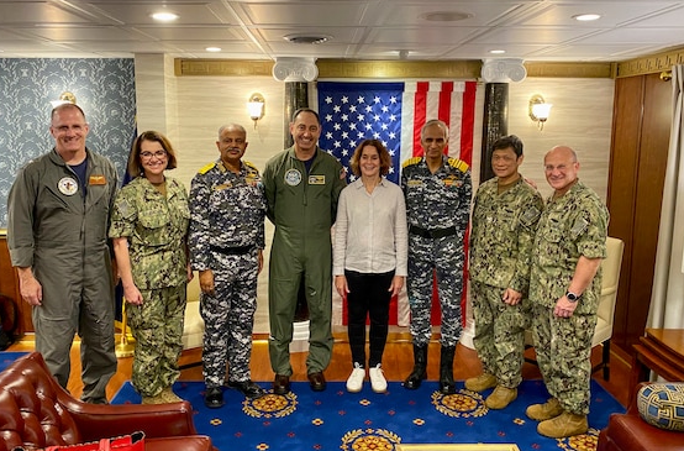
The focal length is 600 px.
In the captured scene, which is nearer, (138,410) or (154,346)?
(138,410)

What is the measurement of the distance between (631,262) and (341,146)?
8.14 ft

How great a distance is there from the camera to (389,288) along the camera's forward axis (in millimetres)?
3849

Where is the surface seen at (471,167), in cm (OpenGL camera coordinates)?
(108, 49, -503)

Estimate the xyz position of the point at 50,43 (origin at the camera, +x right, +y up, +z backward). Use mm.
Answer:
(-1969, 1223, -4024)

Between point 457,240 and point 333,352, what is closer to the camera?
point 457,240

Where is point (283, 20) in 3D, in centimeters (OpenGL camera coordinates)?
(-30, 105, -307)

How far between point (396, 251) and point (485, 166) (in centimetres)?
148

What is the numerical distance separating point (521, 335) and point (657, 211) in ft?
5.46

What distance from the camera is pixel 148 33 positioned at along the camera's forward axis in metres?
3.53

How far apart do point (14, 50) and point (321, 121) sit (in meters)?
2.35

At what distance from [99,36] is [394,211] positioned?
82.8 inches

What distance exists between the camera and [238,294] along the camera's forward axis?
3.73 meters

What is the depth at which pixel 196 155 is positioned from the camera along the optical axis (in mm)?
4966

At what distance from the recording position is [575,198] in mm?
3168

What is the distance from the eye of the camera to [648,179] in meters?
4.57

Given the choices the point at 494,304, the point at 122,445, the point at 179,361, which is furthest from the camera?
the point at 179,361

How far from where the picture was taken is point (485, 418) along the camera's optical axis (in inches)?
142

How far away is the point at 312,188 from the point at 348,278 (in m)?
0.62

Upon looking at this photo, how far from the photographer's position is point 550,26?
318 cm

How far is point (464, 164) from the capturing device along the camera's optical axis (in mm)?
3859

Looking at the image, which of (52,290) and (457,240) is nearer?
(52,290)

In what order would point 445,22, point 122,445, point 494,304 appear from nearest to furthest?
point 122,445 → point 445,22 → point 494,304
